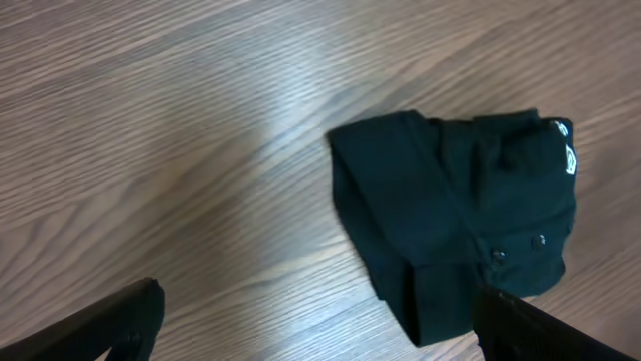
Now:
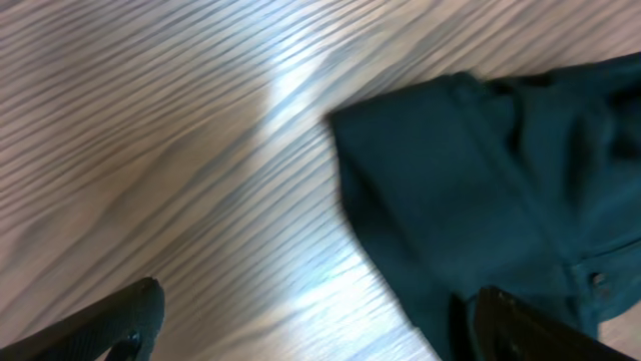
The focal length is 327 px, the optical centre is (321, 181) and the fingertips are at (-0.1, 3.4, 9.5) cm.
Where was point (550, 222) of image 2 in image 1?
[461, 207]
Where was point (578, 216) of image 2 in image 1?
[478, 205]
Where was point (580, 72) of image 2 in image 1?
[490, 119]
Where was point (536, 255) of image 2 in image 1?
[455, 231]
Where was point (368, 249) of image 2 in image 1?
[349, 231]
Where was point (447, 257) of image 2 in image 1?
[399, 230]
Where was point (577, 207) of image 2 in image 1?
[477, 199]
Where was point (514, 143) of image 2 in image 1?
[438, 155]
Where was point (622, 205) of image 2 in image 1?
[504, 201]
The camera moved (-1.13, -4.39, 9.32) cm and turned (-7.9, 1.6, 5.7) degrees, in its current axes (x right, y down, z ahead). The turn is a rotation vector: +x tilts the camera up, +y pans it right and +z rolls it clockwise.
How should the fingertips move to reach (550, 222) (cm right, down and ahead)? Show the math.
Same point in image 1: (461, 207)
Lens distortion: small
Corrected for the turn = (461, 207) rotated by (7.9, -1.6, -5.7) degrees = (450, 148)
Parallax in x = 450 - 550 = -100 px
Pixels from centre = 450 - 321 = 129 px
Depth = (focal length * move right - pixels from centre * move ahead) / parallax = (327 * (-1.13) - 129 * 9.32) / (-100) = (-369.51 - 1202.28) / (-100) = -1571.79 / (-100) = 15.7 cm
Right of the camera = (x - centre x) * depth / focal length = (550 - 321) * 15.7 / 327 = 11.0 cm
Down from the camera = (y - centre y) * depth / focal length = (222 - 181) * 15.7 / 327 = 2.0 cm
From the fingertips = (right, down, depth) - fingertips = (11.0, 2.0, 15.7) - (-0.1, 3.4, 9.5) = (11.1, -1.4, 6.2) cm
Between the fingers? no
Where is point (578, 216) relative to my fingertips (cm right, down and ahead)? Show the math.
Same point in image 1: (478, 205)
Lens distortion: small
Corrected for the turn = (478, 205) rotated by (7.9, -1.6, -5.7) degrees = (467, 145)
Parallax in x = 467 - 578 = -111 px
Pixels from centre = 467 - 321 = 146 px
Depth = (focal length * move right - pixels from centre * move ahead) / parallax = (327 * (-1.13) - 146 * 9.32) / (-111) = (-369.51 - 1360.72) / (-111) = -1730.23 / (-111) = 15.6 cm
Right of the camera = (x - centre x) * depth / focal length = (578 - 321) * 15.6 / 327 = 12.3 cm
Down from the camera = (y - centre y) * depth / focal length = (216 - 181) * 15.6 / 327 = 1.7 cm
From the fingertips = (right, down, depth) - fingertips = (12.3, 1.7, 15.6) - (-0.1, 3.4, 9.5) = (12.4, -1.7, 6.1) cm
Between the fingers? no
